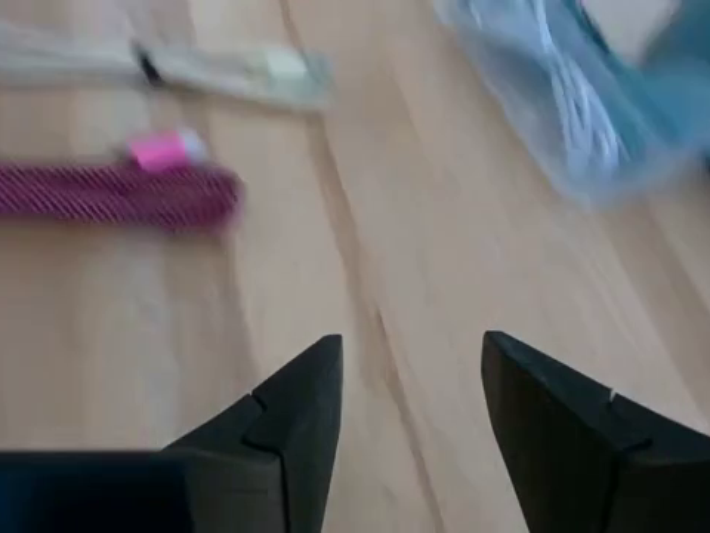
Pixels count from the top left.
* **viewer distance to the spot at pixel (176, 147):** 16.9 cm
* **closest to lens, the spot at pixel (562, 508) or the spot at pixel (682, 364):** the spot at pixel (562, 508)
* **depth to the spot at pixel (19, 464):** 3.5 cm
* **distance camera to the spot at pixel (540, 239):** 22.4 cm
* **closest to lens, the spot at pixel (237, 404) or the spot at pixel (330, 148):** the spot at pixel (237, 404)
